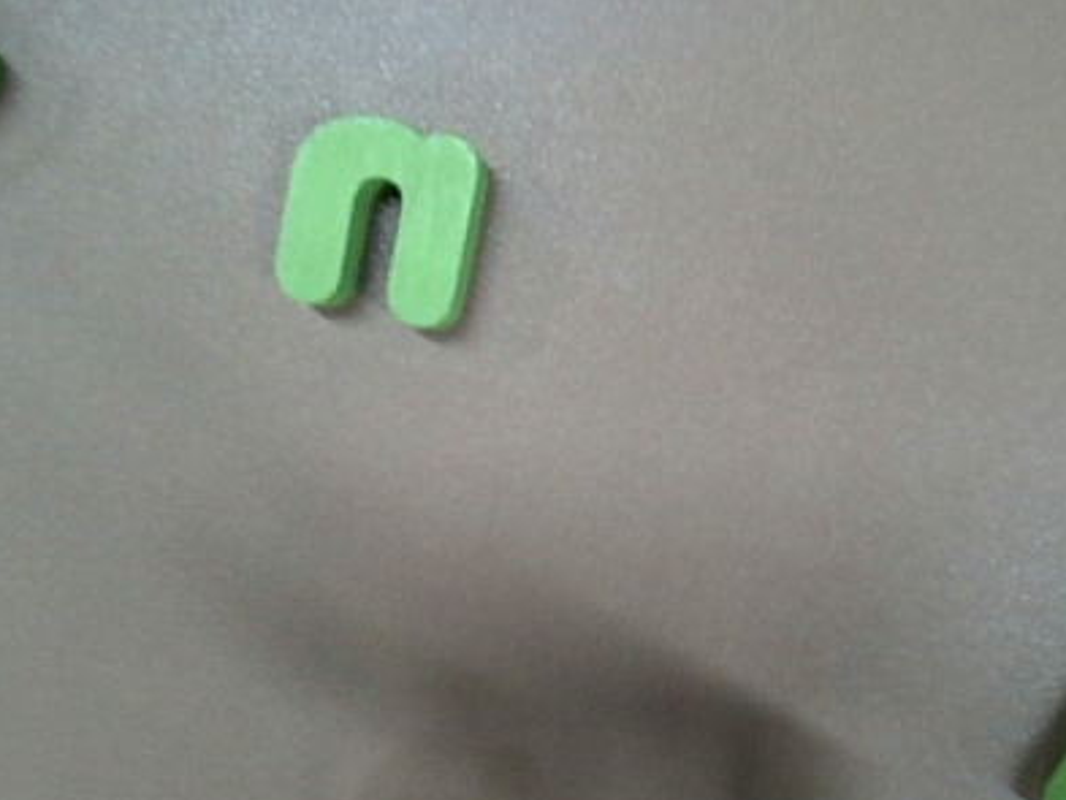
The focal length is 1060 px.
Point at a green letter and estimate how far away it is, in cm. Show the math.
Position in the image: (359, 155)
Opposite edges: (288, 198), (476, 241)
Size in the image = √((476 - 288)² + (241 - 198)²) = 193 px
Actual size ≈ 2.4 cm
Distance from the camera = focal length · actual size / size in the image = 1060 · 2.4 / 193 = 13.2 cm
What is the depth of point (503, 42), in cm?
13.6
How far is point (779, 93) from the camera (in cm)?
13.6
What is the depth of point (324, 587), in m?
0.146
